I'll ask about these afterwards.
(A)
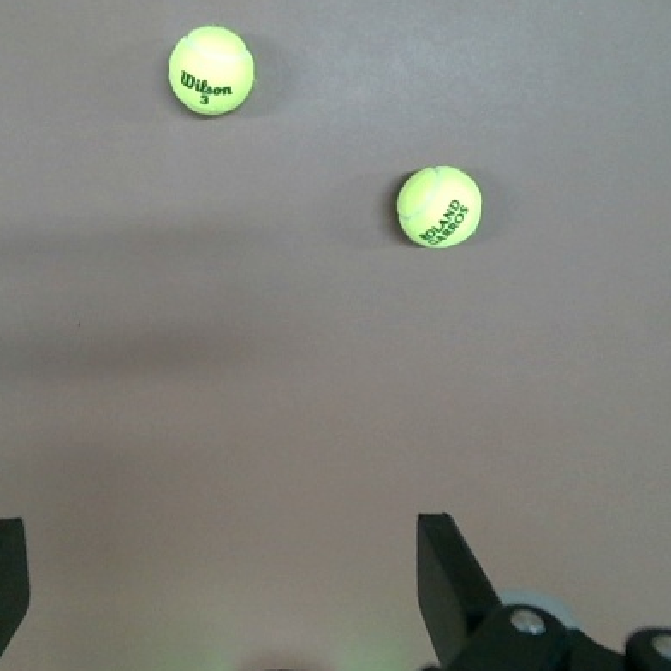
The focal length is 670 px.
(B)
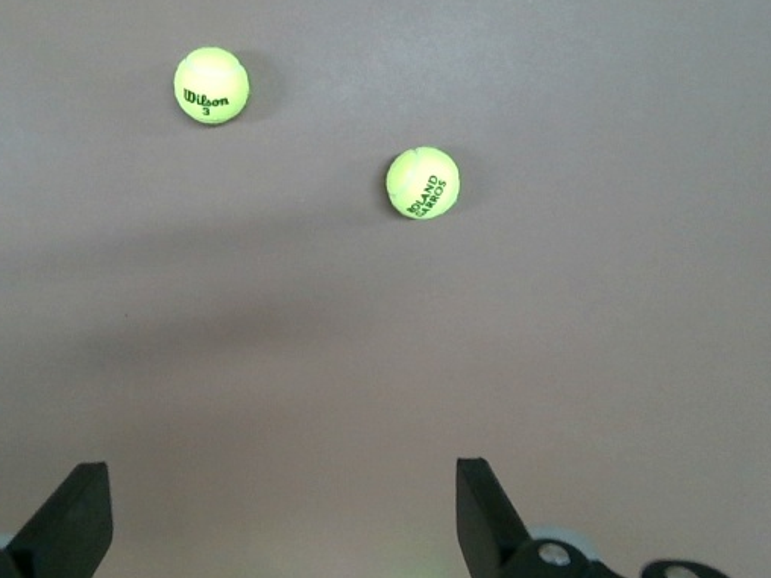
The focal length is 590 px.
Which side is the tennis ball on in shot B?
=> Left
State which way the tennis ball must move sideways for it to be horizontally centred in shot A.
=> Right
